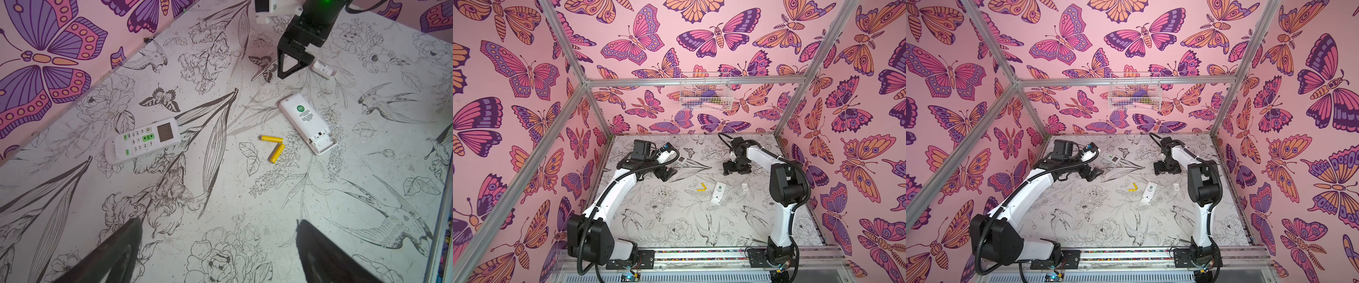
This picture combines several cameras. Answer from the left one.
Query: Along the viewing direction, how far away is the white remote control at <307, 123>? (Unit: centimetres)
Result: Close to 32.5 centimetres.
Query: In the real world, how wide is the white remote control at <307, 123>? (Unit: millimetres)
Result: Around 57 millimetres, I'd say.
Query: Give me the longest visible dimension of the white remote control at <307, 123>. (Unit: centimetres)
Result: It's about 13.0 centimetres long.
